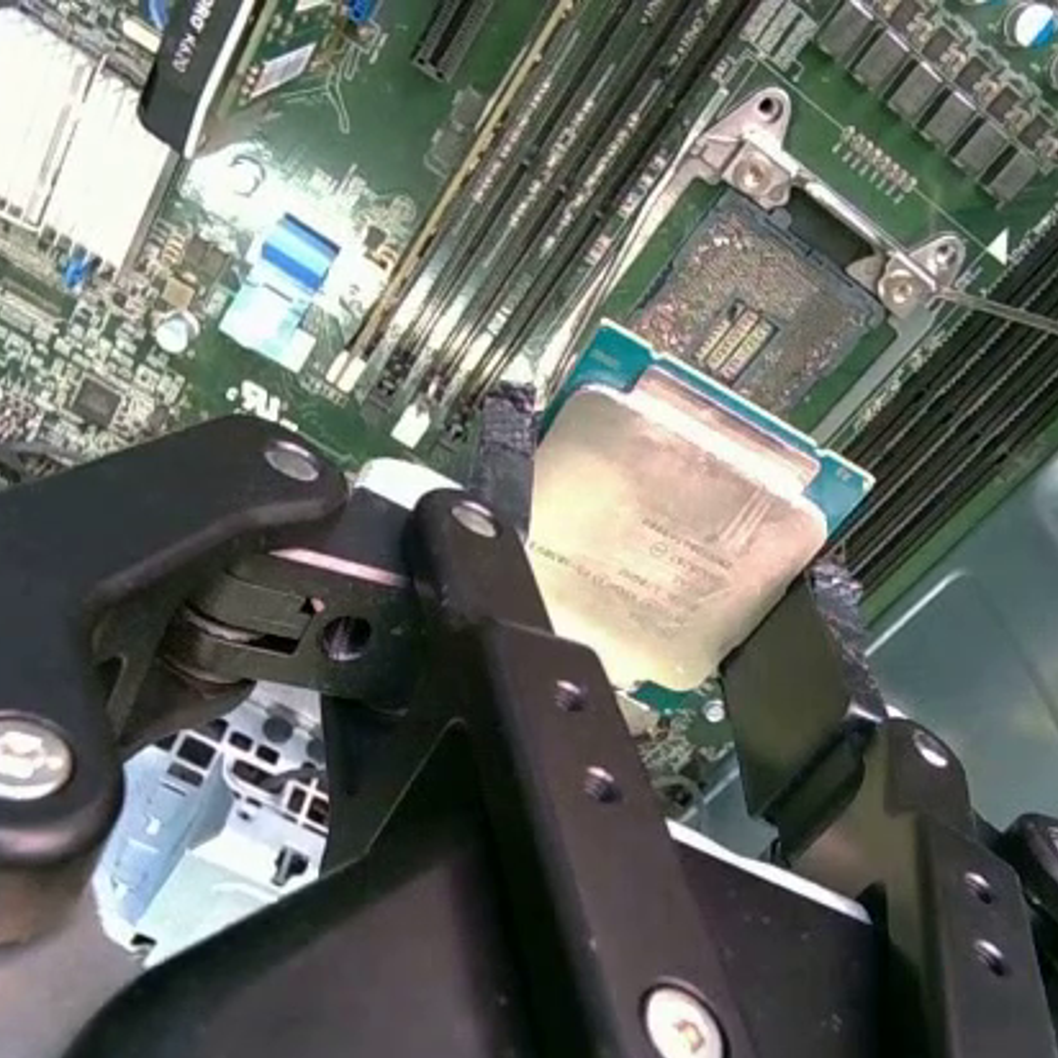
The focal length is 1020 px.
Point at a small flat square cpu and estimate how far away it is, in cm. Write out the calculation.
Location: (681, 512)
Edge pixels: (535, 450), (777, 600)
Size in pixels = sqrt((777 - 535)**2 + (600 - 450)**2) = 285 px
Real size ~ 4.2 cm
Distance = focal length * real size / size in pixels = 1020 * 4.2 / 285 = 15.0 cm
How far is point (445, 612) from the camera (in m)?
0.098
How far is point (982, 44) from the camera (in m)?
0.219
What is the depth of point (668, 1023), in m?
0.063
